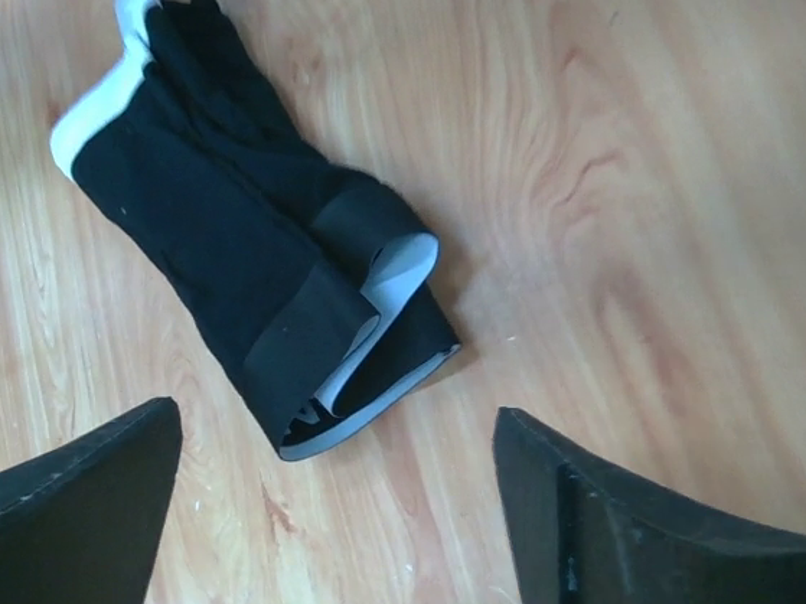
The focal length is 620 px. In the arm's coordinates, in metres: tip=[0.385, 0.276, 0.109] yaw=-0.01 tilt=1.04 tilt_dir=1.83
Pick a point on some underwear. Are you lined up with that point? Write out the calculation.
Underwear: at (291, 248)
Going straight down, the gripper lands at: (448, 413)
Error right in the image ≈ -0.046 m
Error up in the image ≈ 0.060 m
Image right, in the arm's axes = (cos(yaw), sin(yaw)) = (cos(-0.01), sin(-0.01)) = (1.000, -0.010)
Image up, in the arm's axes = (-sin(yaw), cos(yaw)) = (0.010, 1.000)
Move = error right * image right + error up * image up = -0.046 * (1.000, -0.010) + 0.060 * (0.010, 1.000) = (-0.045, 0.060) m
Goal = tip + move = (0.385, 0.276) + (-0.045, 0.060) = (0.340, 0.336) m
Distance to move = sqrt((-0.045)^2 + 0.060^2) = 0.075 m
Lined up (within 0.02 m)? 0.075 >= 0.02, so no
